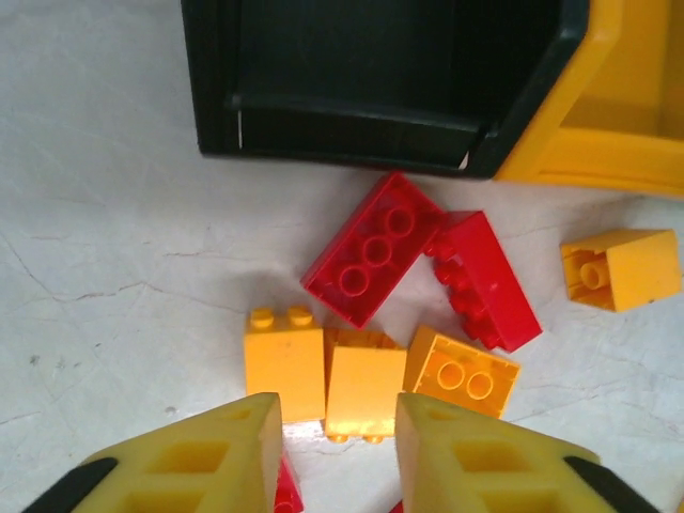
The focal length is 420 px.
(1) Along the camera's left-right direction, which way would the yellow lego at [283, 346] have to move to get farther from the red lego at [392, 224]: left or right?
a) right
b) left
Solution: b)
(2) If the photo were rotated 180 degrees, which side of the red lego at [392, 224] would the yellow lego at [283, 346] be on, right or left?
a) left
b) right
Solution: b)
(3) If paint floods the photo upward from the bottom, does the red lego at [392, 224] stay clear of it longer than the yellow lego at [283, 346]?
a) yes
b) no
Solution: a)
